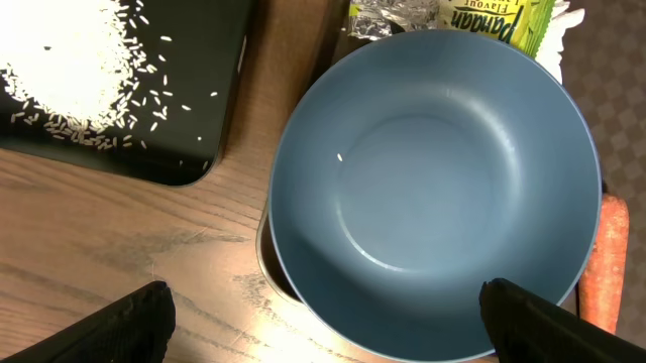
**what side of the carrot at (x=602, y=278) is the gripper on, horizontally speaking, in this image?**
left

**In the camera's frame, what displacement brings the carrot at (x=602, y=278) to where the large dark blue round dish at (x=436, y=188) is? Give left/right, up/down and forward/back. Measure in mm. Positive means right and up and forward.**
(-115, 65, 11)

